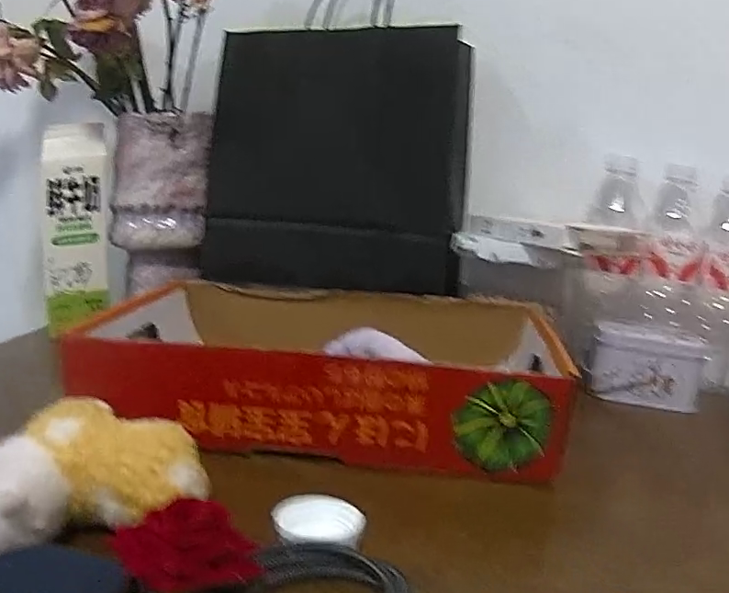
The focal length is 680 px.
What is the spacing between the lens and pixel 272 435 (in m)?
0.405

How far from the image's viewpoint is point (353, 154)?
25.19 inches

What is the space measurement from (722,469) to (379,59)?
46.0 cm

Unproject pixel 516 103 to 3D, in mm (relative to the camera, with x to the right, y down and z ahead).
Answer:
(157, -210, 696)

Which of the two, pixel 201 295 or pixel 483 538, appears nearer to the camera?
pixel 483 538

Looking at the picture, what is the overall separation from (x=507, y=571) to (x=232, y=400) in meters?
0.193

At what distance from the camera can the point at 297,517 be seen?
30.7cm

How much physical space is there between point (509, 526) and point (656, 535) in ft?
0.281

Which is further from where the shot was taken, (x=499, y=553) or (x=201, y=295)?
(x=201, y=295)

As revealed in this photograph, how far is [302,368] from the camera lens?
0.393 m

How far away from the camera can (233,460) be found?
0.405m

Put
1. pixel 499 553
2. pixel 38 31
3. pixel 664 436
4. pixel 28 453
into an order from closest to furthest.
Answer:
pixel 28 453 < pixel 499 553 < pixel 664 436 < pixel 38 31

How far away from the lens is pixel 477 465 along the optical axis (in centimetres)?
39.3

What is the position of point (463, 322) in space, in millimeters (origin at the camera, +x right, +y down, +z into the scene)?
(87, 22, 603)

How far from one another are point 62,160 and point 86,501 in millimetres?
487

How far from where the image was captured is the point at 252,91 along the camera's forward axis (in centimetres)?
66.2

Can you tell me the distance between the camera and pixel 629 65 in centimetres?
65.5

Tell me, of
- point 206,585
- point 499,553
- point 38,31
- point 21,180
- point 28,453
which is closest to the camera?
point 206,585

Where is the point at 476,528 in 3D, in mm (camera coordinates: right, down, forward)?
(58, 119, 336)

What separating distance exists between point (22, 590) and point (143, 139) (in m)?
0.549

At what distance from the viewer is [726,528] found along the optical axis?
345mm

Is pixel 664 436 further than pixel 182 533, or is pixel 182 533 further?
pixel 664 436

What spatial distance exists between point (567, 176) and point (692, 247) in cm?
14.9
